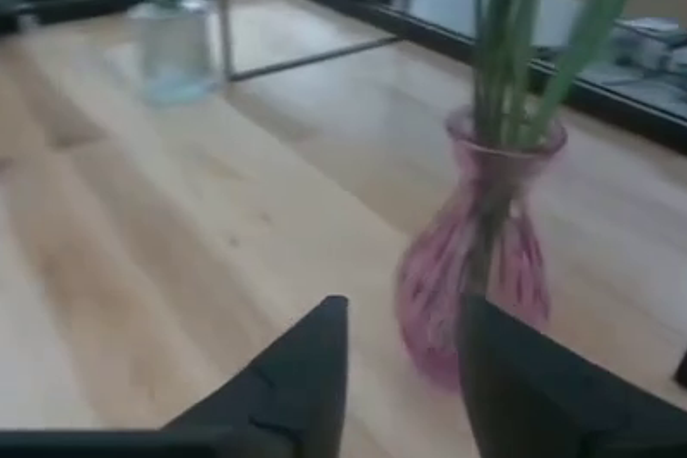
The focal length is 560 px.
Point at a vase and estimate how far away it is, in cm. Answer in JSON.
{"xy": [498, 173], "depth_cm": 17.6}
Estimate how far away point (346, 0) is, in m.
0.643
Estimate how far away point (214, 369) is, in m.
0.234
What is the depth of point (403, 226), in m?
0.320
